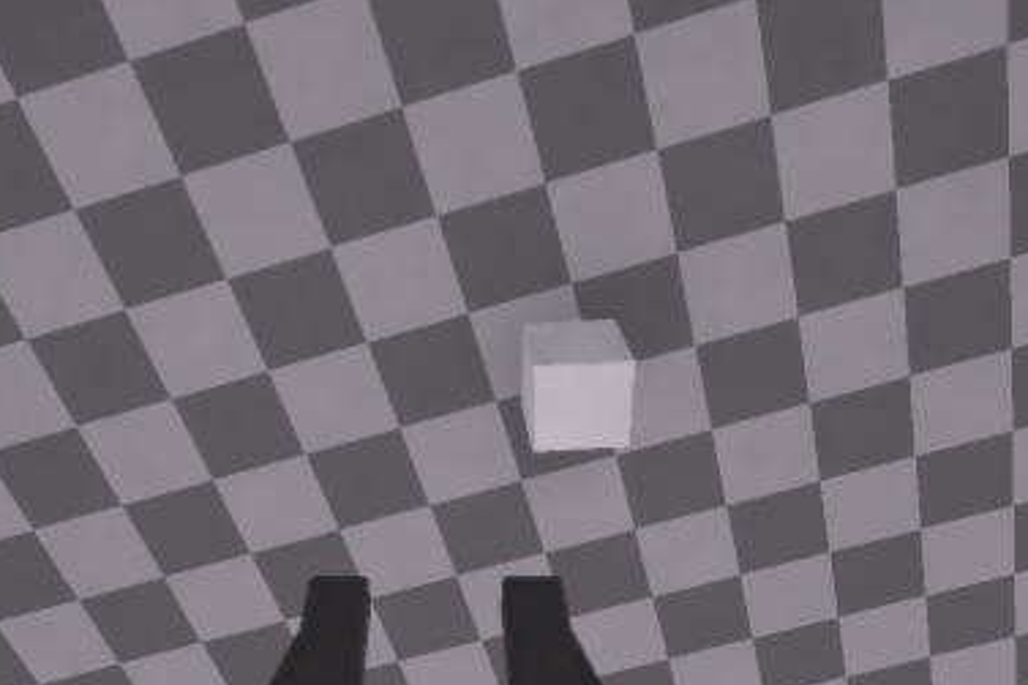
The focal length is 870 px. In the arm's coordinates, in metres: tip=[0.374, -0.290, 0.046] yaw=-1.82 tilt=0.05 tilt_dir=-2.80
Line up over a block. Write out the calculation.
Block: pixel (576, 386)
Going straight down, the gripper lands at: (426, 338)
Offset right in the image ≈ 0.030 m
Offset up in the image ≈ -0.001 m
Image right, in the arm's axes = (cos(yaw), sin(yaw)) = (cos(-1.82), sin(-1.82)) = (-0.247, -0.969)
Image up, in the arm's axes = (-sin(yaw), cos(yaw)) = (0.969, -0.247)
Move = offset right × image right + offset up × image up = 0.030 × (-0.247, -0.969) + (-0.001) × (0.969, -0.247) = (-0.008, -0.029) m
New position = tip + move = (0.374, -0.290) + (-0.008, -0.029) = (0.366, -0.319) m
Length of the move = √((-0.008)² + (-0.029)²) = 0.030 m
Lined up before the move (within 0.02 m)? 0.030 ≥ 0.02, so no
